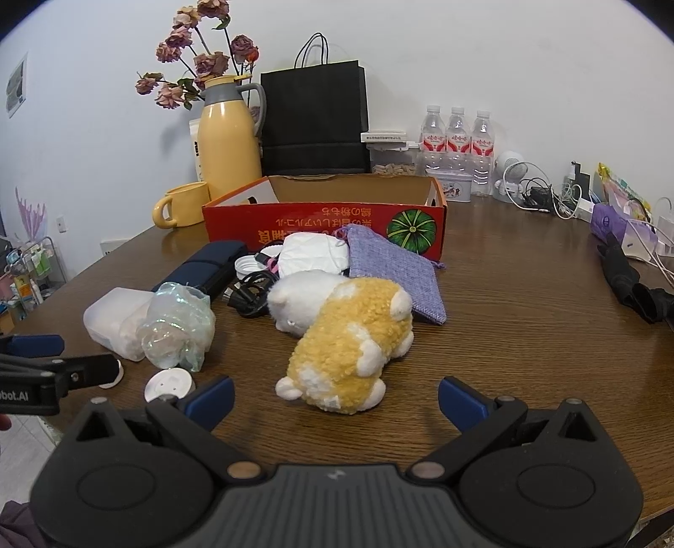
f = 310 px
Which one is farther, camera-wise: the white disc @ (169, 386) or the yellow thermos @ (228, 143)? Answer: The yellow thermos is the more distant one.
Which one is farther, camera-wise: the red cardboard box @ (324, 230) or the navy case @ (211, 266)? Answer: The red cardboard box is the more distant one.
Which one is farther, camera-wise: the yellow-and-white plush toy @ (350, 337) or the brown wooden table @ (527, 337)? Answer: The brown wooden table is the more distant one.
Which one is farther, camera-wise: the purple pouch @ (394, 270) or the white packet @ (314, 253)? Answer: The white packet is the more distant one.
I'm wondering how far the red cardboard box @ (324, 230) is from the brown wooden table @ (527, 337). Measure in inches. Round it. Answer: Somewhere around 10 in.
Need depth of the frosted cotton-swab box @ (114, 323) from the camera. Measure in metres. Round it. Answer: Maybe 0.22 m.
